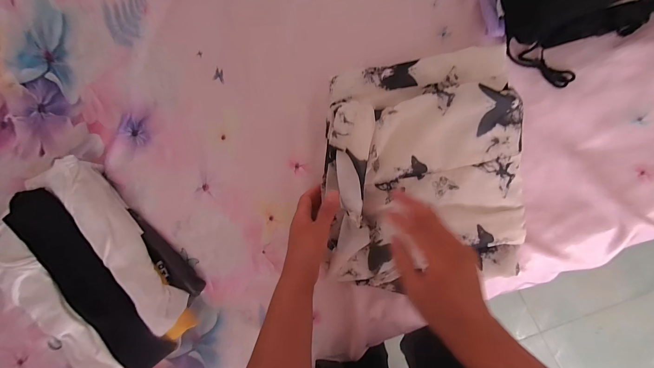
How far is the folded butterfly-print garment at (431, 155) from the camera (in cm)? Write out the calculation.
Opposite edges: (398, 63), (398, 291)
Physical size: about 30.8 cm
Size in the image = 291 - 63 = 228 px
Focal length: about 280 px
Depth = focal length * physical size / size in the image = 280 * 30.8 / 228 = 37.8 cm
